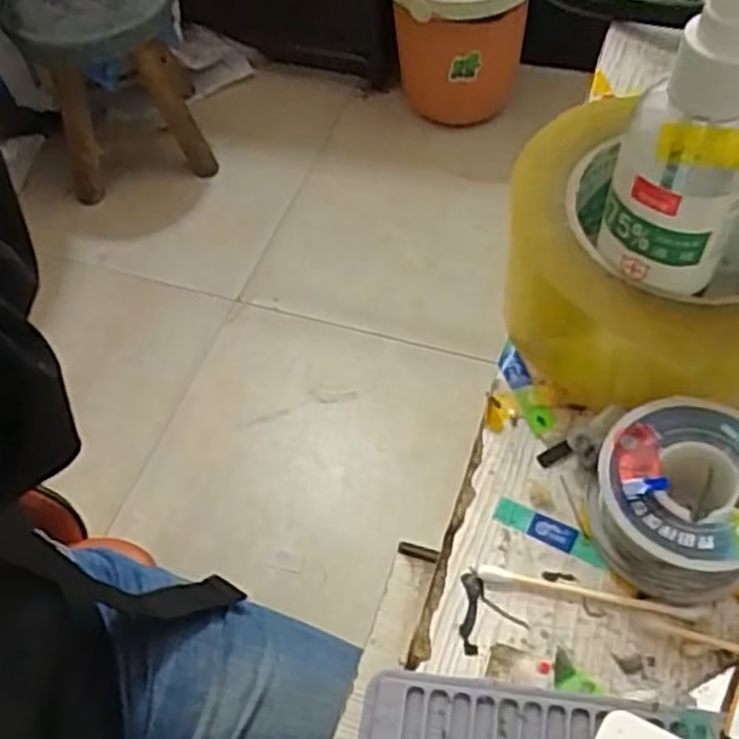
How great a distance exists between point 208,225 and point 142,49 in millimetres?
299

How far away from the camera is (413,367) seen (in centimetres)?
117.4

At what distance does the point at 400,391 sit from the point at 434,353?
0.305ft

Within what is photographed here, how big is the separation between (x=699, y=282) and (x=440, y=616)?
133 mm

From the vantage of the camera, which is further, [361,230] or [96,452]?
[361,230]

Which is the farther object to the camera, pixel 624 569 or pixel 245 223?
pixel 245 223

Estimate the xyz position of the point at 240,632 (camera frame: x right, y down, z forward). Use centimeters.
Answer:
(-8.0, 16.3, 48.8)

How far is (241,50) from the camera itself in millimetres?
1488

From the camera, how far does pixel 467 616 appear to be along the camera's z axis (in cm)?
23.9

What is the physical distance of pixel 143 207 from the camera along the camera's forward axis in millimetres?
1442

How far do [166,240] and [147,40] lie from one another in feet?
1.06

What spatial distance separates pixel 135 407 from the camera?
3.819ft

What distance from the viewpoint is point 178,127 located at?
1.39 m

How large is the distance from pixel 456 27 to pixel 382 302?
0.47m

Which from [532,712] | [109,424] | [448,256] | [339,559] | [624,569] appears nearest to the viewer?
[532,712]

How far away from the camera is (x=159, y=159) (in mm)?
1445

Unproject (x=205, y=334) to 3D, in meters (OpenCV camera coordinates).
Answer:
(-0.260, -0.055, 1.255)

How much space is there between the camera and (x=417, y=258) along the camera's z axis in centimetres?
132.3

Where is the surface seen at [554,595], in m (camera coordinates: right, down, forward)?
(0.057, 0.070, 0.241)

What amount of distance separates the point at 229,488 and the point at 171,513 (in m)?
0.08

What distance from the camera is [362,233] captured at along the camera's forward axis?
1356 millimetres

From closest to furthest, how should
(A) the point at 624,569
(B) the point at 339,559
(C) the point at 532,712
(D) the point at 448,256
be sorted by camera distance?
(C) the point at 532,712
(A) the point at 624,569
(B) the point at 339,559
(D) the point at 448,256
